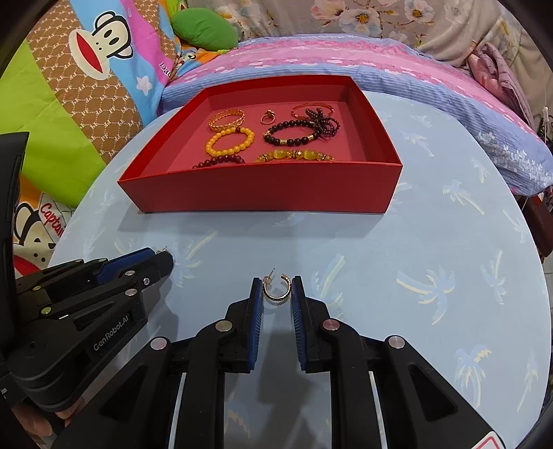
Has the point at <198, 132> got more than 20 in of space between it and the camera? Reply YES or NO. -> NO
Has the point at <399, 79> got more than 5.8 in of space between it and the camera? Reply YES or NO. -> YES
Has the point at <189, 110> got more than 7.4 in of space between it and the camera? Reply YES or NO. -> YES
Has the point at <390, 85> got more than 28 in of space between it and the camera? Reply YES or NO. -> NO
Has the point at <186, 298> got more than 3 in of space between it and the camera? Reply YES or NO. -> YES
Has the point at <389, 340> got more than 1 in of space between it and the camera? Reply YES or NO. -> YES
